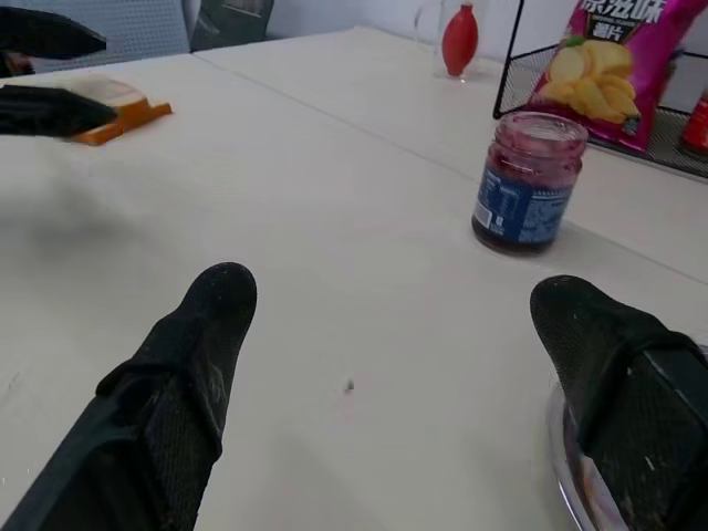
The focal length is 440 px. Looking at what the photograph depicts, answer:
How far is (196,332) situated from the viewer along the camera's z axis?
73 millimetres

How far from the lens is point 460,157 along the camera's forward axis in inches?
16.28

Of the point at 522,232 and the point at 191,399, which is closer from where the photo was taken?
the point at 191,399

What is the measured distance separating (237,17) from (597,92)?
94.7cm

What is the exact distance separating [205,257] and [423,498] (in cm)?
18.7

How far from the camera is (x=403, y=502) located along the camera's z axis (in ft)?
0.54

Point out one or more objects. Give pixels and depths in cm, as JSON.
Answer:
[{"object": "jam", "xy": [529, 178], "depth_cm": 25.9}]

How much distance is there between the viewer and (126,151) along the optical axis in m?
0.40

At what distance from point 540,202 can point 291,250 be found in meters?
0.16

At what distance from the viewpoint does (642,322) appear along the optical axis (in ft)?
0.24

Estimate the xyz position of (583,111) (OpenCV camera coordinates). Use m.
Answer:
(0.246, -0.163, 0.453)

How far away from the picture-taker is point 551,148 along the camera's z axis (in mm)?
253

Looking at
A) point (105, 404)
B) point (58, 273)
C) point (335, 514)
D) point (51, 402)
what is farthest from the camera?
point (58, 273)

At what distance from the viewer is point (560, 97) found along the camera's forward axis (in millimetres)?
460

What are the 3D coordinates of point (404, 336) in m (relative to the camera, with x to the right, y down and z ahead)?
(0.029, 0.037, 0.230)

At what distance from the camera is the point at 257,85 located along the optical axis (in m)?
0.57

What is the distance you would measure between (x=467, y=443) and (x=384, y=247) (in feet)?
0.47
